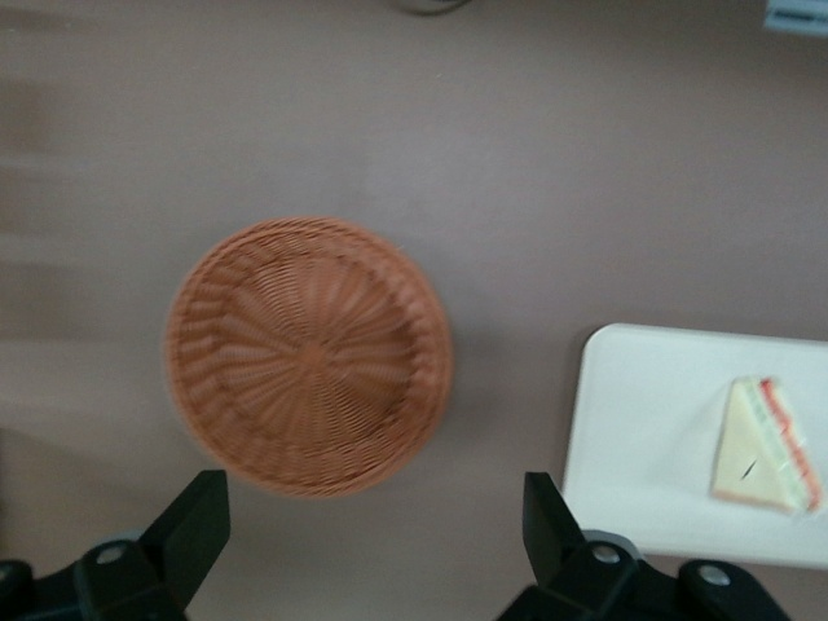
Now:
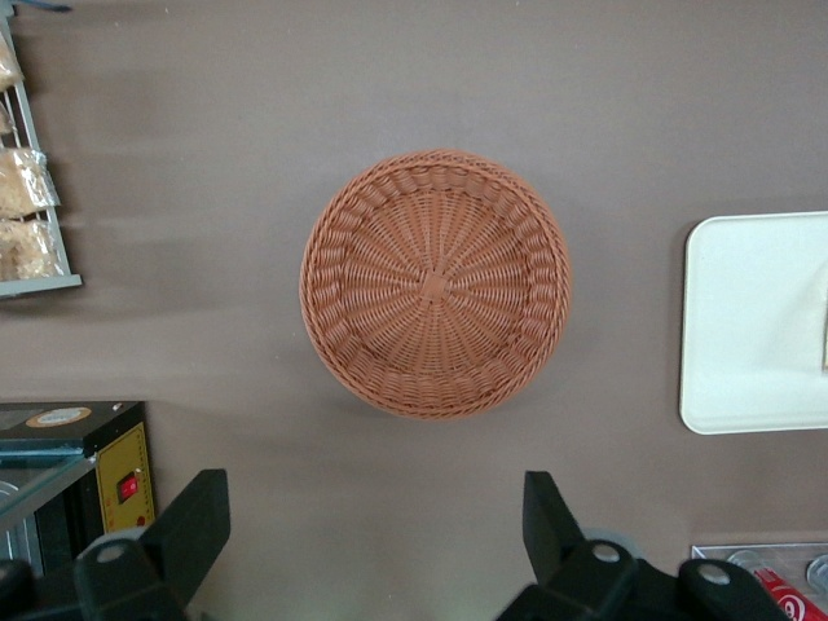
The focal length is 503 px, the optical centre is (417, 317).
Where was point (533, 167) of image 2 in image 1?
[435, 245]
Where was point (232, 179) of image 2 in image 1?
[118, 211]
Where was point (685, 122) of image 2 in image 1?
[597, 222]
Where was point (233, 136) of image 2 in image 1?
[124, 167]
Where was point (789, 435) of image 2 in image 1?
[670, 556]
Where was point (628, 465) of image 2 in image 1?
[500, 564]
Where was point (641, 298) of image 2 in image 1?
[532, 395]
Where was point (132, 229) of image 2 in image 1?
[3, 247]
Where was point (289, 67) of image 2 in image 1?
[191, 105]
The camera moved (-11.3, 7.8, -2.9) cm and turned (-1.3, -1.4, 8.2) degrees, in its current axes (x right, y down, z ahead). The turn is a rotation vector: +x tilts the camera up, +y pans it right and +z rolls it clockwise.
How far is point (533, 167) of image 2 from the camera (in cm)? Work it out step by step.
In image 1: (435, 245)
Lens distortion: small
Corrected for the turn = (435, 245) rotated by (1.3, 1.4, -8.2) degrees = (436, 231)
Parallax in x = 436 - 533 = -97 px
Pixels from centre = 436 - 417 = 19 px
Depth = (focal length · move right - pixels from centre · move ahead) / parallax = (503 · (-11.3) - 19 · (-2.9)) / (-97) = (-5683.9 - (-55.1)) / (-97) = -5628.8 / (-97) = 58.0 cm
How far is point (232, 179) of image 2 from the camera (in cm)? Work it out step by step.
In image 1: (118, 211)
Lens distortion: small
Corrected for the turn = (118, 211) rotated by (1.3, 1.4, -8.2) degrees = (121, 243)
Parallax in x = 121 - 232 = -111 px
Pixels from centre = 121 - 417 = -296 px
Depth = (focal length · move right - pixels from centre · move ahead) / parallax = (503 · (-11.3) - (-296) · (-2.9)) / (-111) = (-5683.9 - 858.4) / (-111) = -6542.3 / (-111) = 58.9 cm
